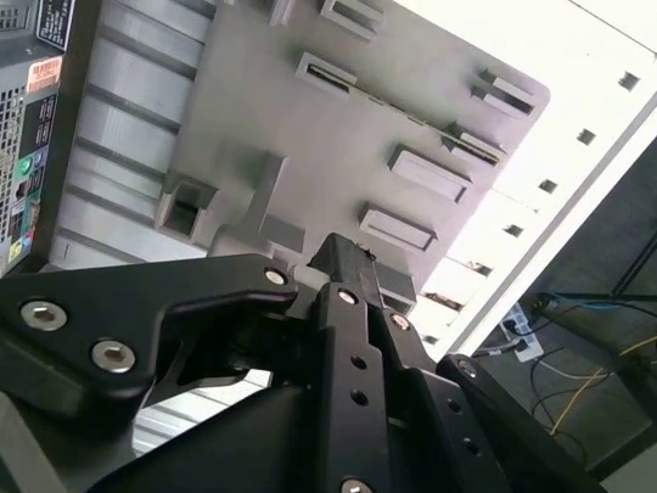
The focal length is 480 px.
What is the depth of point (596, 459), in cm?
164.7
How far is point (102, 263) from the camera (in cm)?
39.7
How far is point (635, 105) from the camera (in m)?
0.315
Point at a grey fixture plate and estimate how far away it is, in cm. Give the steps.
Position in the image: (251, 108)
Edge pixels: (189, 103), (503, 163)
Size in the image = √((503 − 189)² + (163 − 103)²) = 320 px
True size ≈ 21.1 cm
Depth = focal length × true size ÷ size in the image = 480 × 21.1 ÷ 320 = 31.6 cm
